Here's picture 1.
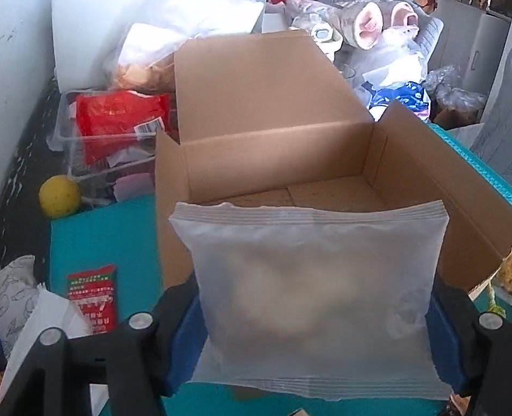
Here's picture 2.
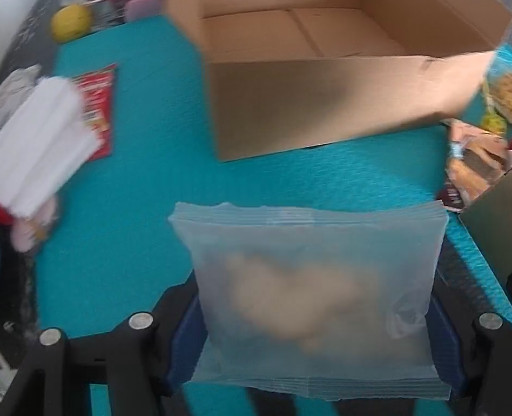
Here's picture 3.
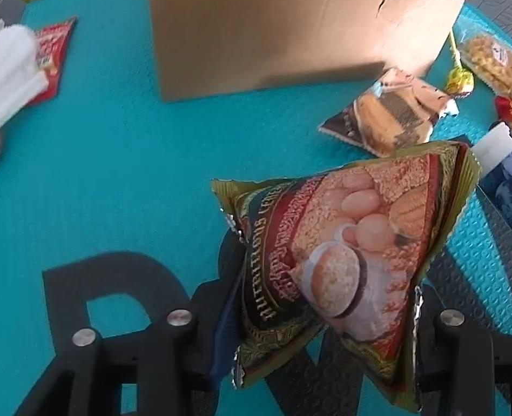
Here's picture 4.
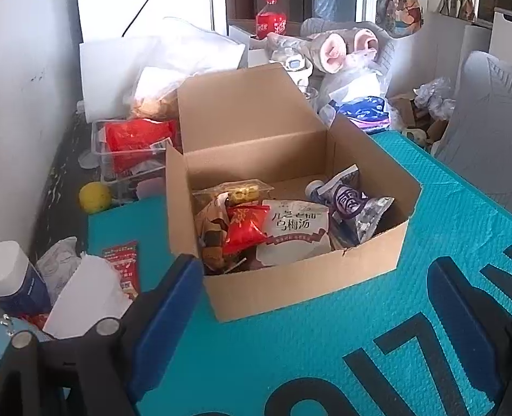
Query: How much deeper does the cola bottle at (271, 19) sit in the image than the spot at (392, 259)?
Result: The cola bottle at (271, 19) is 49.1 cm farther back.
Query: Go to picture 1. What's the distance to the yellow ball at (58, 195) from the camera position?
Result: Estimated at 35.9 cm.
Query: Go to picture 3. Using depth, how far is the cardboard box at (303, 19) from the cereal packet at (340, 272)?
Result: Around 16.2 cm, point to point.
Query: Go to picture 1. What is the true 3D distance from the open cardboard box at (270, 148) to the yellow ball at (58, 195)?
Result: Estimated: 26.9 cm.
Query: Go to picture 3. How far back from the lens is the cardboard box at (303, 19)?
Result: The camera is 17.5 cm from the cardboard box at (303, 19).
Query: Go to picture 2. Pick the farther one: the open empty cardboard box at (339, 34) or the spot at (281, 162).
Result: The open empty cardboard box at (339, 34) is deeper.
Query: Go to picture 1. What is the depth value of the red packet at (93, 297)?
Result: I'd estimate 29.4 cm.
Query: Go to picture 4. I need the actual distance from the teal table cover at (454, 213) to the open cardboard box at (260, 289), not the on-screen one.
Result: Around 33.6 cm, point to point.
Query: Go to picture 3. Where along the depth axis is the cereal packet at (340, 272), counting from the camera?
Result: Looks like 7.9 cm.
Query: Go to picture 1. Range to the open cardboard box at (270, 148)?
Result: It's 36.1 cm away.
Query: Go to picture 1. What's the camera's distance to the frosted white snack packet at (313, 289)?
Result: The camera is 9.3 cm from the frosted white snack packet at (313, 289).
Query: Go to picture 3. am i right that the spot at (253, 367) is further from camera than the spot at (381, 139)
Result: no
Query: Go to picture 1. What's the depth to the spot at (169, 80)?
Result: That's 46.1 cm.
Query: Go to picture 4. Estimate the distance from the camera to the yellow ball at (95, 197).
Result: It's roughly 51.2 cm from the lens.
